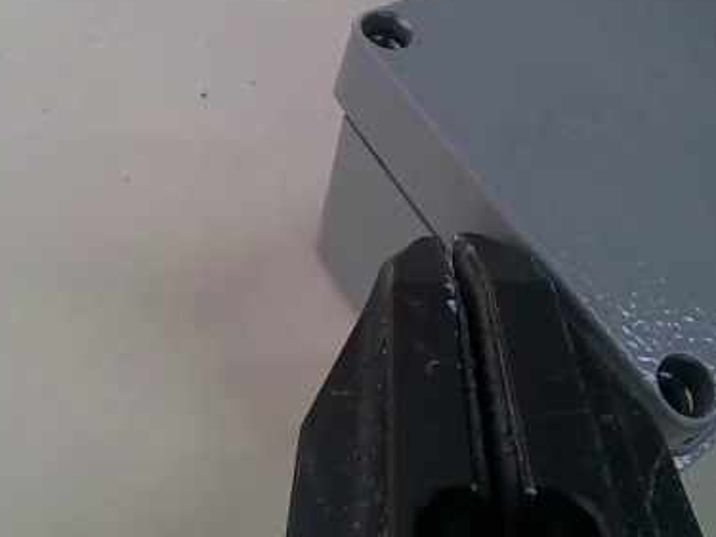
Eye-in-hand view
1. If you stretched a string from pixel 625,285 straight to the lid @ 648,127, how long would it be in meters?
approximately 0.029 m
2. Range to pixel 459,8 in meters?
approximately 0.112 m
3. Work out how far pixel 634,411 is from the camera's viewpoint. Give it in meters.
approximately 0.069 m
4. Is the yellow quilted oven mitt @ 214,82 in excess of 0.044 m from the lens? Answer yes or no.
This photo doesn't show any yellow quilted oven mitt.
